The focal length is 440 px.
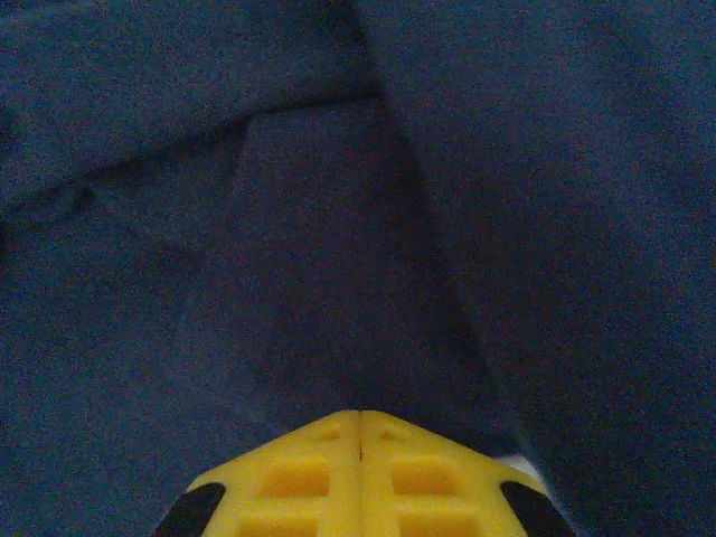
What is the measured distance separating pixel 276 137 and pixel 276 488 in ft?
0.24

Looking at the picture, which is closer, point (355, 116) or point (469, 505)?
point (469, 505)

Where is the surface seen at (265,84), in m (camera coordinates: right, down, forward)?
(-0.019, -0.041, 0.096)

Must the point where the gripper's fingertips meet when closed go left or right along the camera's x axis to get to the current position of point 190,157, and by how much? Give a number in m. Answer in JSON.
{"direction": "left", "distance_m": 0.042}

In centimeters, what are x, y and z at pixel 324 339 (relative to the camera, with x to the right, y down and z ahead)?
(-0.7, 1.7, 10.6)

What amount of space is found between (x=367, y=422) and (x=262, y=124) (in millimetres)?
69

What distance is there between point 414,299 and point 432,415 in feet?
0.09

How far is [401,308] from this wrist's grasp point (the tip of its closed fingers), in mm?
30

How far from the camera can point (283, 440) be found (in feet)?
0.25

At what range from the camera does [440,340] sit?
0.336ft

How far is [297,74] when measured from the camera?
9.5 cm

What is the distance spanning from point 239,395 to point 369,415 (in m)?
0.04

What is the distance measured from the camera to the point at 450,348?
102 millimetres

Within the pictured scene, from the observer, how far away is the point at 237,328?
0.11m

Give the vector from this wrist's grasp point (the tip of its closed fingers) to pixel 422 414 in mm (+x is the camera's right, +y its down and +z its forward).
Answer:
(15, -1, 10)

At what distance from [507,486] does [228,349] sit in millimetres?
73

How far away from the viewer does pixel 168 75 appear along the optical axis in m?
0.10

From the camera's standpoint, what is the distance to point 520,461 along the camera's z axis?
101 mm

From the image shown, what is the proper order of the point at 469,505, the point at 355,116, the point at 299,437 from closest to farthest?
the point at 469,505 → the point at 299,437 → the point at 355,116

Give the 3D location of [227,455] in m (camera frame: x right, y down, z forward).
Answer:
(-0.034, 0.051, 0.119)

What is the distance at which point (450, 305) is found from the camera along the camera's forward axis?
0.10 m

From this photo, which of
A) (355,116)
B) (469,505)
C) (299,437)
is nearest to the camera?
(469,505)

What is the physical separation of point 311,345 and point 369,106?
5.7cm

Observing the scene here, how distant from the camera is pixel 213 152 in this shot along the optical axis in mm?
109

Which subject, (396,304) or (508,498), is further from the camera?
(396,304)
